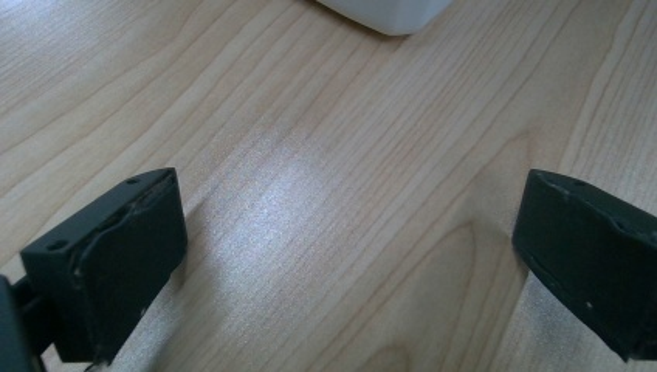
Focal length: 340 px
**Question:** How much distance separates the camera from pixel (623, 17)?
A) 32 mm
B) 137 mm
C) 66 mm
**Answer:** B

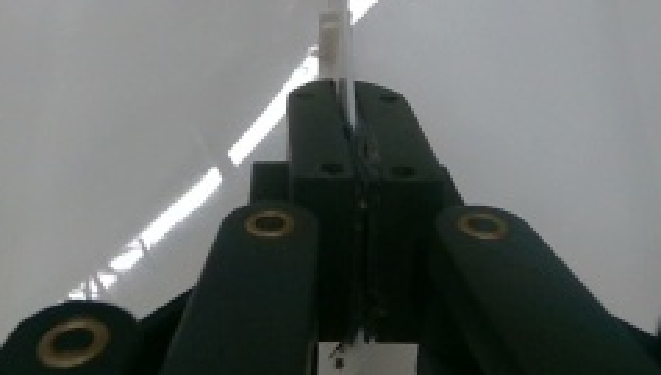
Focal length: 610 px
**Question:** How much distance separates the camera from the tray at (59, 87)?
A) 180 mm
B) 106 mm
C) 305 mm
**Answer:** A

